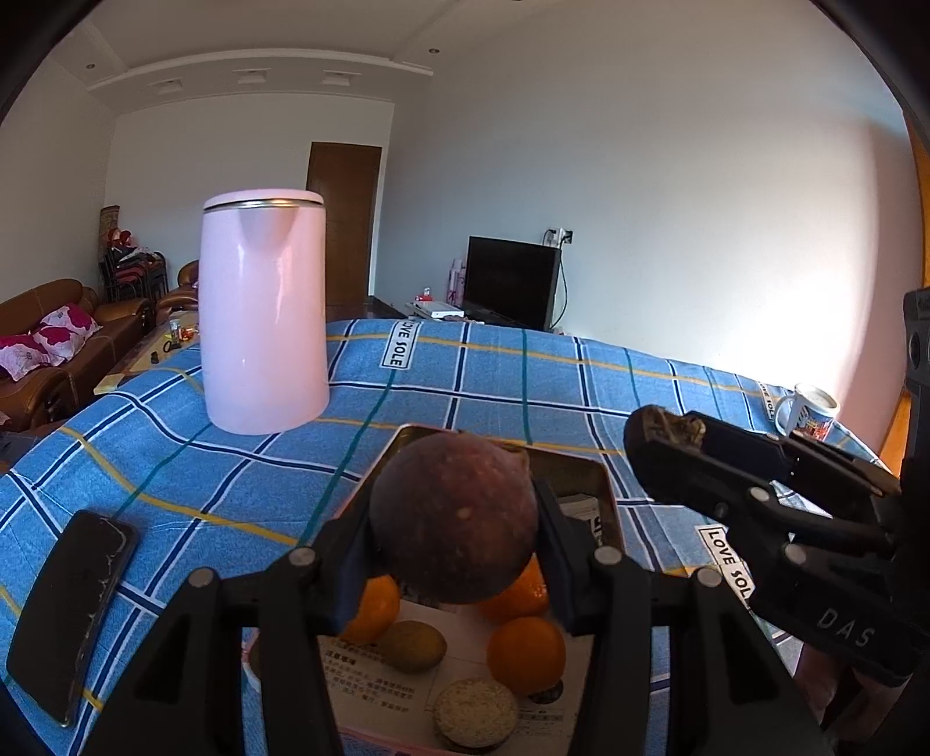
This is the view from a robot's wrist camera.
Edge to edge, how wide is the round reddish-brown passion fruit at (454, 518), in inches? 1.7 inches
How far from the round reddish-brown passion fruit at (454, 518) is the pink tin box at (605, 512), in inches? 6.5 inches
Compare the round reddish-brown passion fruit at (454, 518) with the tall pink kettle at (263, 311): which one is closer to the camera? The round reddish-brown passion fruit
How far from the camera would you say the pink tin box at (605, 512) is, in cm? 20.4 centimeters
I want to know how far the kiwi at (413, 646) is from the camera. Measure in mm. 125 millimeters
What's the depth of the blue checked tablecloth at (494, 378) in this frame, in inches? 16.5 inches
